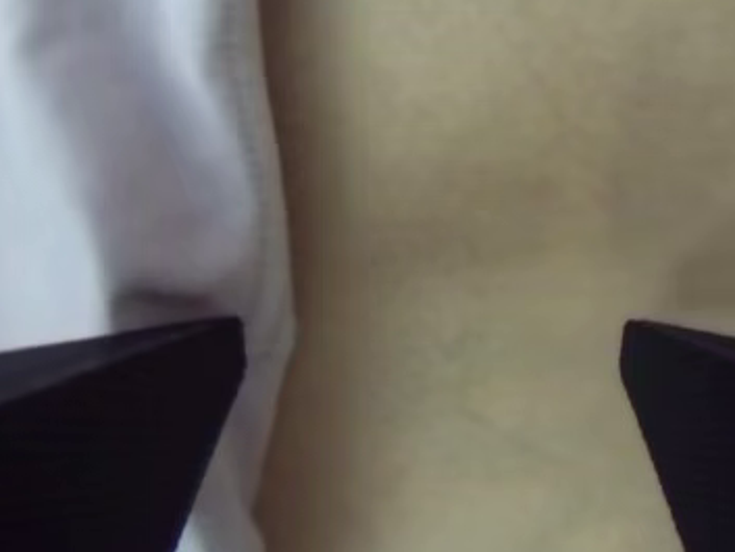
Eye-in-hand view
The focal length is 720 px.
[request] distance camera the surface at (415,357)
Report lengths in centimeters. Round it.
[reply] Approx. 14 centimeters.
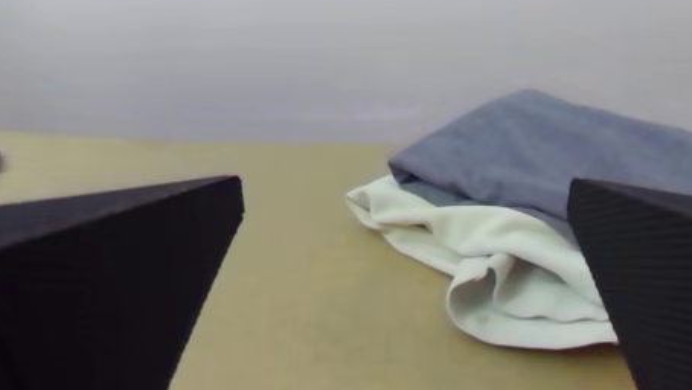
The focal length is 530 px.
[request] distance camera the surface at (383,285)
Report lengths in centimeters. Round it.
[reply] Approx. 34 centimeters.
